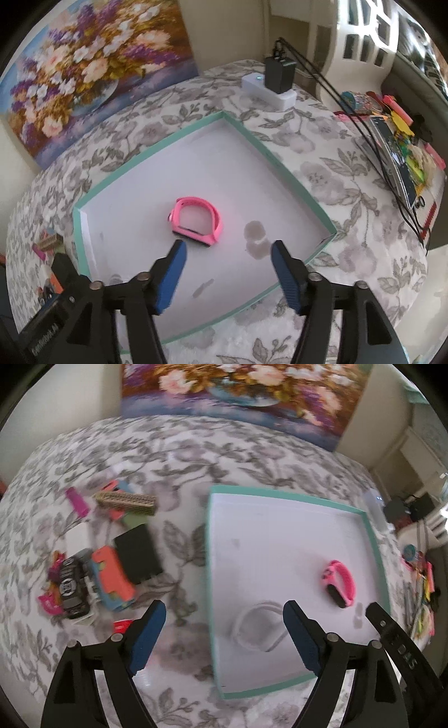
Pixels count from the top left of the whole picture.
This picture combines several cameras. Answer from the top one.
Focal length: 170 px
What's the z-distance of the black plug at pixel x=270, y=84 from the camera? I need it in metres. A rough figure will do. Looks like 0.25 m.
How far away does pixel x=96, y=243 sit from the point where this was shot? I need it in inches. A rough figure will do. Approximately 8 in.
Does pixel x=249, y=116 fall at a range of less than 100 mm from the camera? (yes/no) No.
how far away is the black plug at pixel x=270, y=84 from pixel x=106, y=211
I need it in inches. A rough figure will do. Best guess: 14 in.
